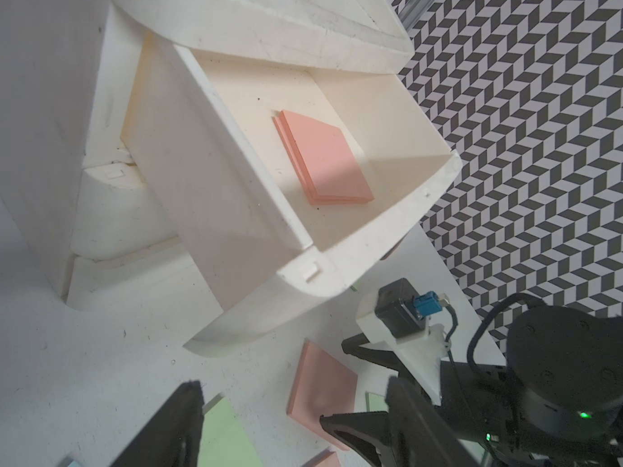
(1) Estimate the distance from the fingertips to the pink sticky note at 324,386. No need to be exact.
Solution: 11 inches.
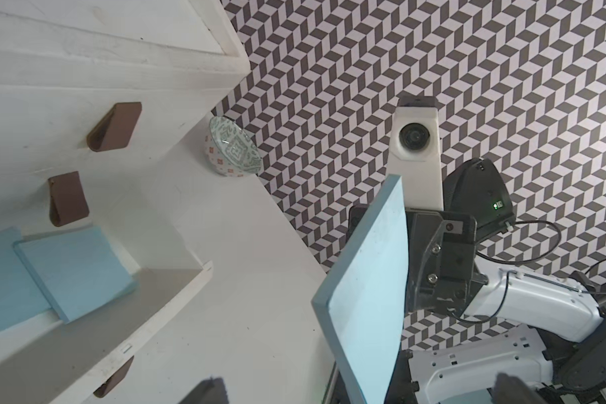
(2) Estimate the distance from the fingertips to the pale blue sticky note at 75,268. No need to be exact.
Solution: 14 inches.
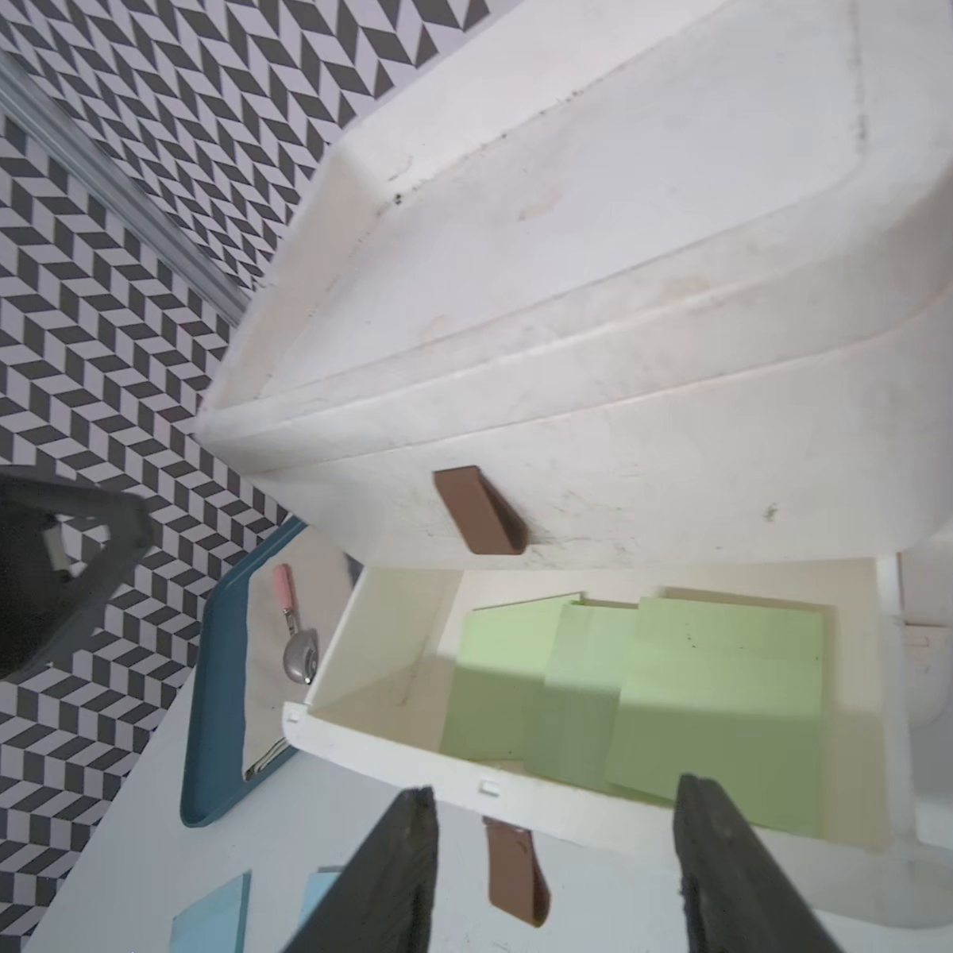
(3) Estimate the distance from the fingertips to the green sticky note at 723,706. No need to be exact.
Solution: 5 inches.
